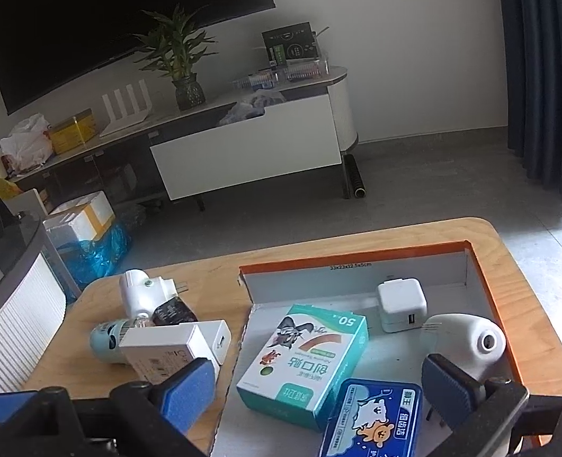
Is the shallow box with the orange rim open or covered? The shallow box is open at the top.
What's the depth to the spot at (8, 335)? 55.9 centimeters.
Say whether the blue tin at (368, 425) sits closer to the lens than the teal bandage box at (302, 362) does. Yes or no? Yes.
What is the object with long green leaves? A potted plant
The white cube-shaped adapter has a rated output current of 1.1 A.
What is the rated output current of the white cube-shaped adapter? 1.1 A
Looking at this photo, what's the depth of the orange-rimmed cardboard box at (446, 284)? 34.1 centimeters.
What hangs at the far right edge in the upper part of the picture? A dark curtain
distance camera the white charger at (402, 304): 30.2 centimeters.
